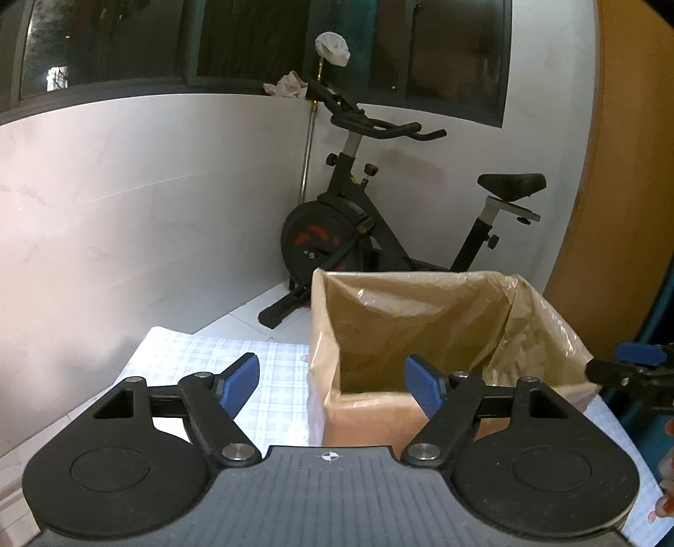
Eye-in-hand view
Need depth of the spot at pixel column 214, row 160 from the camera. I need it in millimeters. About 1057 mm
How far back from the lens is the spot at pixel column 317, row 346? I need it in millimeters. About 237 mm
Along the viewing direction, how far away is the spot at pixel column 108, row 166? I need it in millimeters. About 711 mm
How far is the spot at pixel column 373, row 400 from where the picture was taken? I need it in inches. About 7.4 in
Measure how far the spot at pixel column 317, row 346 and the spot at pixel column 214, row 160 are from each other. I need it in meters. About 1.056 m
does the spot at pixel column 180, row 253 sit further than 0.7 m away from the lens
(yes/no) Yes
